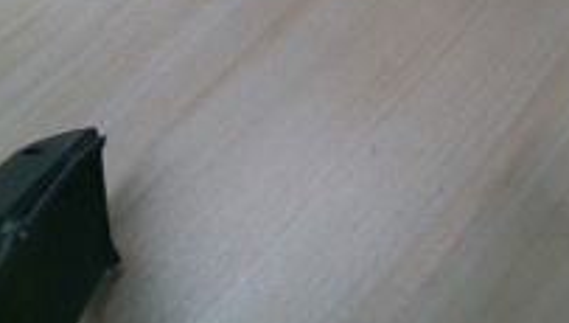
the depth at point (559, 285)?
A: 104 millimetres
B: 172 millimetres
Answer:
A
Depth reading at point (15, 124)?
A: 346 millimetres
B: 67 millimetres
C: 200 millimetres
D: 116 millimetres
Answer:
D
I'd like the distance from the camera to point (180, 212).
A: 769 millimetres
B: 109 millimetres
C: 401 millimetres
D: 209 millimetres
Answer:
B
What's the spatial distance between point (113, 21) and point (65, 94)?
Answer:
18 millimetres
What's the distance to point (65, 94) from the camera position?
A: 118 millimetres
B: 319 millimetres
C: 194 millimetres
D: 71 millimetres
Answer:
A
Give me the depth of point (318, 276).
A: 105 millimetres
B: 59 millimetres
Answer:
A
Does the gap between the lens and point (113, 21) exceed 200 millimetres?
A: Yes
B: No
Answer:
B
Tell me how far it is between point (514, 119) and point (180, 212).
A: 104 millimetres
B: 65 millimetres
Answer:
B
